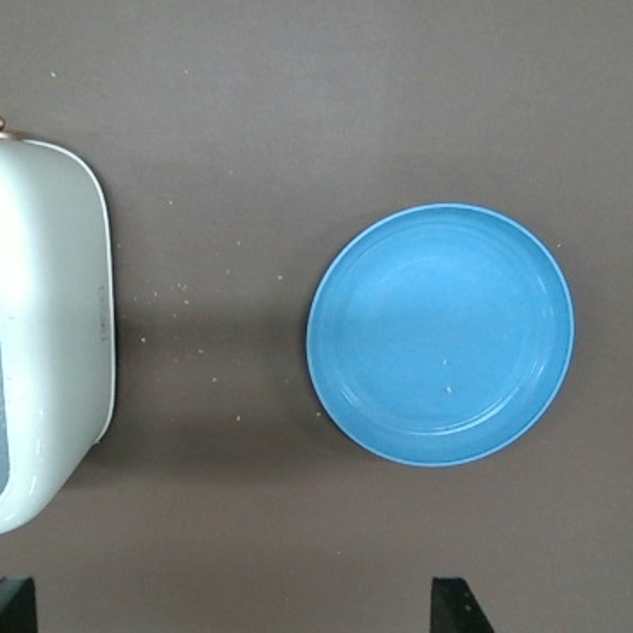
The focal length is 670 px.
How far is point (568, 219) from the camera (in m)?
0.500
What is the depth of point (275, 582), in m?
0.557
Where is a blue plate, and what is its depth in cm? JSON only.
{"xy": [442, 321], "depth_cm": 50.9}
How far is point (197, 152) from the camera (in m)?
0.483
